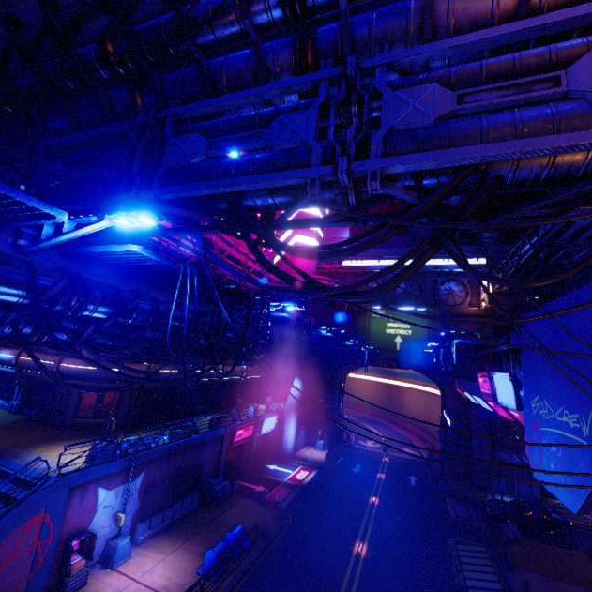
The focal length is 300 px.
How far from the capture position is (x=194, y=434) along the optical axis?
2127cm

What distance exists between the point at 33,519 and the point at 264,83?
17.6m

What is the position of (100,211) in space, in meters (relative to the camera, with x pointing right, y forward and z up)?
(-5.65, 8.71, 2.45)

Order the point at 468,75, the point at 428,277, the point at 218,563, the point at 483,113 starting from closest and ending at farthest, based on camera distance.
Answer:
the point at 468,75, the point at 483,113, the point at 218,563, the point at 428,277

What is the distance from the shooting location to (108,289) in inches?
365

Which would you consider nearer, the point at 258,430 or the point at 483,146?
the point at 483,146

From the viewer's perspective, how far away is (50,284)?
23.9 ft

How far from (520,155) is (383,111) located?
7.60 ft

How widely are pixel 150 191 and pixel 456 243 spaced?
260 inches

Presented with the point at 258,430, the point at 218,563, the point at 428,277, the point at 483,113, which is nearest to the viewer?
the point at 483,113

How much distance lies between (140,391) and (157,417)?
328cm

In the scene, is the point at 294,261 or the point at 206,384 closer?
the point at 206,384

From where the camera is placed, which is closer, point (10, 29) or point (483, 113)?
point (483, 113)

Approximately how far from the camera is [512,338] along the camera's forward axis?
14.1 metres

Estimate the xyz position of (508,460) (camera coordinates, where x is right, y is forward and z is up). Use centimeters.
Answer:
(2103, 2970, -1627)

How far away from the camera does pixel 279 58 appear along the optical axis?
6829 mm

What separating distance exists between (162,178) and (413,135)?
5535 millimetres

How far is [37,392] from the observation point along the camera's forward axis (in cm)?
2309

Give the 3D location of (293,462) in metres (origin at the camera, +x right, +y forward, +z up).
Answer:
(-0.28, 31.83, -17.72)

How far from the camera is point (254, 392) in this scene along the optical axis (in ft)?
134

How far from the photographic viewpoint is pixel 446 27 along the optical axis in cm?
564

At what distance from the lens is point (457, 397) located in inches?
1349

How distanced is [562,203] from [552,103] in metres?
1.79
